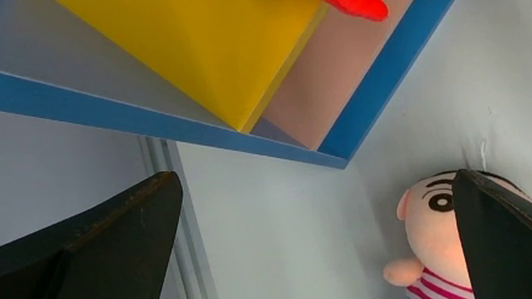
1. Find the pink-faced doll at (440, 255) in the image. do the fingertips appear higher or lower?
Higher.
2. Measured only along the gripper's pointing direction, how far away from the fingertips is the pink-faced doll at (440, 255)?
0.089 metres.
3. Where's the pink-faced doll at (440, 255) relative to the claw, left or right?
Right.
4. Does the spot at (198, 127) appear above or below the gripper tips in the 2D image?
Above.
